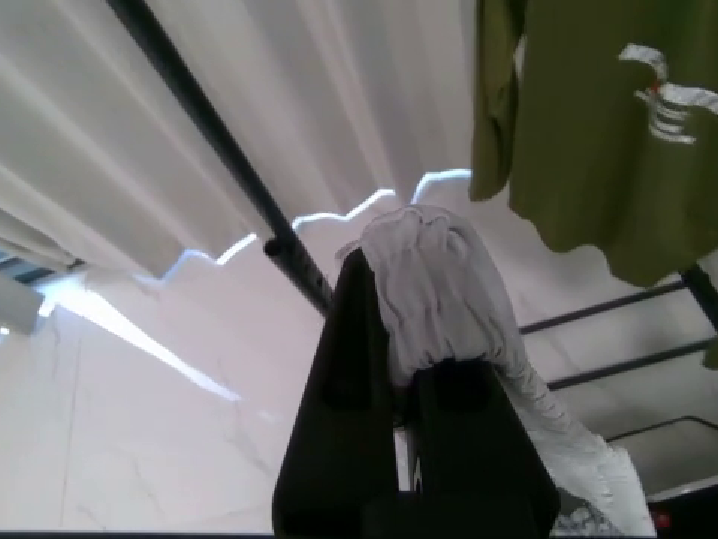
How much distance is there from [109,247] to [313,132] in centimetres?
68.8

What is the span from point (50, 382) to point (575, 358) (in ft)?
4.882

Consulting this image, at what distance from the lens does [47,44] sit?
88.5 centimetres

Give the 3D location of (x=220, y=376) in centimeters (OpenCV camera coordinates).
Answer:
(-38.2, 29.5, 132.8)

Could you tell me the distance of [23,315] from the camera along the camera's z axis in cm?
154.1

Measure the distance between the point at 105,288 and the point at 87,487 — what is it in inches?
24.22

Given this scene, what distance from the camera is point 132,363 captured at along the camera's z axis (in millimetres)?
1414

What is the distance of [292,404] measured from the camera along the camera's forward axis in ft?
4.025

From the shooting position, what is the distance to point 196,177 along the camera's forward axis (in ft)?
4.023

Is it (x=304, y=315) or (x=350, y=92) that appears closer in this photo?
(x=350, y=92)

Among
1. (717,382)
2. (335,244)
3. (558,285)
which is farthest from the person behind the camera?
(335,244)

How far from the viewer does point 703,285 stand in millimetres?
1104

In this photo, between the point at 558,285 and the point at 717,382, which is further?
the point at 558,285

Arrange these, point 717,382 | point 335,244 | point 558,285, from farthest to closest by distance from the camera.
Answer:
point 335,244 > point 558,285 > point 717,382

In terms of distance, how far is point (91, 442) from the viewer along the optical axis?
52.22 inches

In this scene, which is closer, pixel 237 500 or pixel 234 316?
pixel 237 500

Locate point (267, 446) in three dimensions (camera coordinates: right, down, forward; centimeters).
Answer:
(-23.1, 44.4, 120.8)

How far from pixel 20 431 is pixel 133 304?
489 mm

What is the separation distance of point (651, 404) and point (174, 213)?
125.9cm

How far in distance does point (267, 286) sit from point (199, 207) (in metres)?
0.295

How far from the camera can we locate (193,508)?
1.177m

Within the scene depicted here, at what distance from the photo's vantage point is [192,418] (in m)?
1.289

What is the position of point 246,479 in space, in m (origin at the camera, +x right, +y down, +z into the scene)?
(-0.278, 0.517, 1.182)
